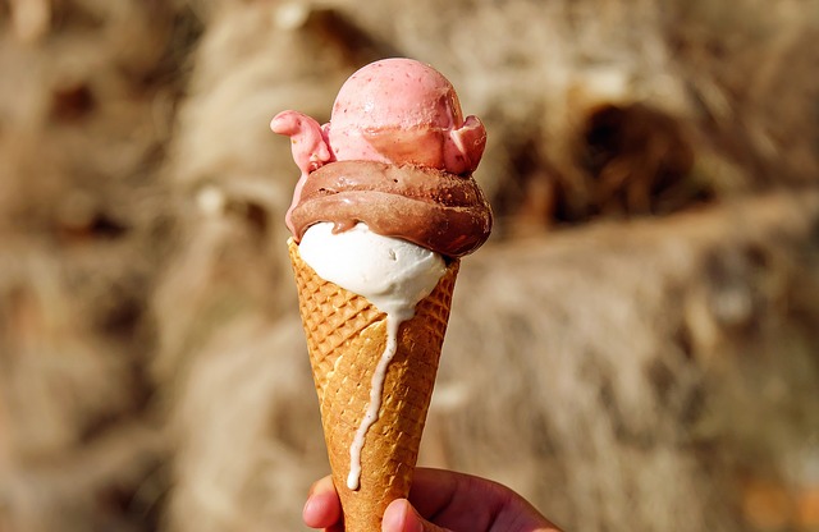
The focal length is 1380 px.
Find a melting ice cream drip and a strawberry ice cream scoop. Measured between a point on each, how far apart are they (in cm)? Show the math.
Melting ice cream drip: at (380, 287), depth ≈ 45.8 cm
Strawberry ice cream scoop: at (390, 122), depth ≈ 46.2 cm
Difference in the image plane ≈ 5.5 cm
Depth difference = 46.2 - 45.8 = 0.4 cm
Distance = sqrt(difference in the image plane^2 + depth difference^2) = sqrt(5.5^2 + 0.4^2) = 5.5 cm
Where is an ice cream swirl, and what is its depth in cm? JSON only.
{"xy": [398, 205], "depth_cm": 45.0}
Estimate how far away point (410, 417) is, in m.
0.481
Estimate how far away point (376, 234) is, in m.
0.455
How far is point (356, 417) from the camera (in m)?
0.476
